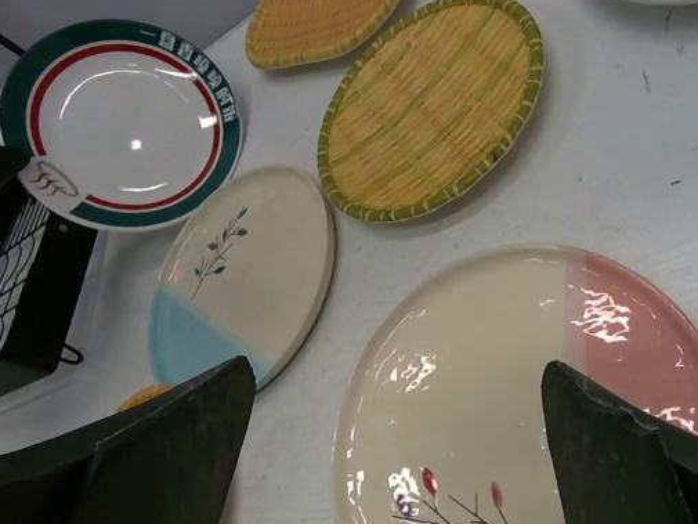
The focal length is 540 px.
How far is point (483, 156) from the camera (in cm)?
32.3
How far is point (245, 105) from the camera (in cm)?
53.8
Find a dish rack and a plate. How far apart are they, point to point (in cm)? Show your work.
Dish rack: pixel (33, 253), depth ≈ 54.5 cm
Plate: pixel (122, 112), depth ≈ 50.7 cm
Offset across the image ≈ 17.1 cm
Depth offset = 54.5 - 50.7 = 3.8 cm
Straight-line distance = √(offset across the image² + depth offset²) = √(17.1² + 3.8²) = 17.5 cm
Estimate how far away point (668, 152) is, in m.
0.279
